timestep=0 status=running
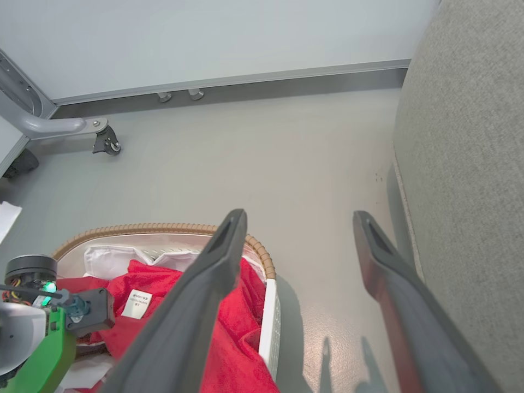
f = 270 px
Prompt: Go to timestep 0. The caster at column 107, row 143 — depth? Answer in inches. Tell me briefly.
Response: 27.6 in or so.

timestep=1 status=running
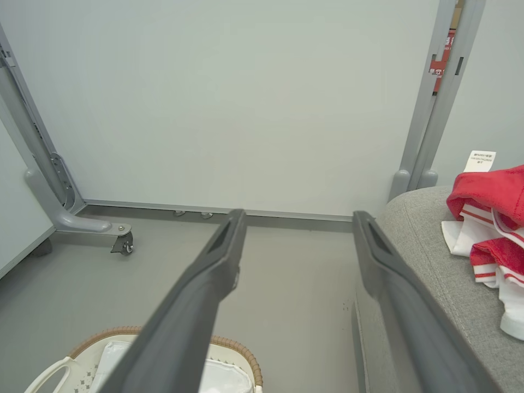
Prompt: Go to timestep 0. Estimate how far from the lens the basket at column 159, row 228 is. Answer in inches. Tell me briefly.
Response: Roughly 13.9 in.

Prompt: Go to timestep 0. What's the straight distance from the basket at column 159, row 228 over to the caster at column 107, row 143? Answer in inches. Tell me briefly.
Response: Looks like 18.1 in.

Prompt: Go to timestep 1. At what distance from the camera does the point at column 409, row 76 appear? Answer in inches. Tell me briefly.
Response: Estimated at 22.4 in.

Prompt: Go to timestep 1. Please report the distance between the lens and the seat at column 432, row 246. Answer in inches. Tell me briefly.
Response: Estimated at 11.9 in.

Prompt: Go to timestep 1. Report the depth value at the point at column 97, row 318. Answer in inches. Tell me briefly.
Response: Looks like 25.8 in.

